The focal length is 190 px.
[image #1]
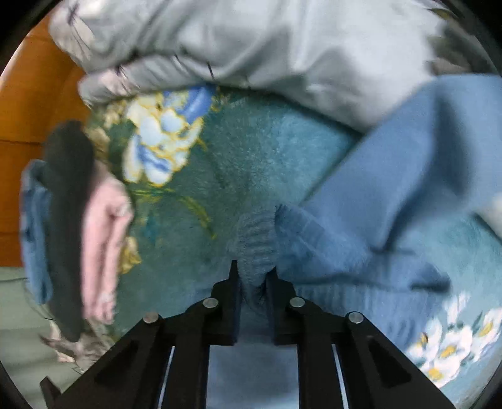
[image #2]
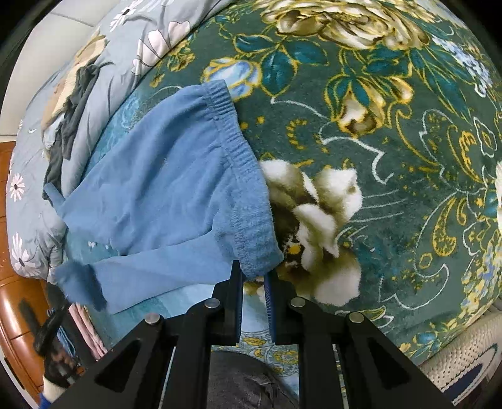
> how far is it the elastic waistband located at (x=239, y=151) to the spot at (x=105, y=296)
39.8 centimeters.
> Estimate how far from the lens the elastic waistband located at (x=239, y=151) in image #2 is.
17.4 centimeters.
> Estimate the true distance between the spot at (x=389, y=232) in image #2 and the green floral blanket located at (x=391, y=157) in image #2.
7.0 centimeters.
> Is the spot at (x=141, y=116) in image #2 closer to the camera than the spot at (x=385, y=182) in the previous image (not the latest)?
Nope.
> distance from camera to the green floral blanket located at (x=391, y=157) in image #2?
13.8 centimeters.
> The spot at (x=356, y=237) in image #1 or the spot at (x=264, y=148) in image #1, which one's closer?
The spot at (x=356, y=237) in image #1.
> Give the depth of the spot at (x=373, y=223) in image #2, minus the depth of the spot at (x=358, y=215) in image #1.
4.1 centimeters.
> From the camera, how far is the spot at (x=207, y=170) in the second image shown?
18.6 centimeters.
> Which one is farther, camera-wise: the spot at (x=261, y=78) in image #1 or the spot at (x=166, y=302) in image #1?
The spot at (x=166, y=302) in image #1.
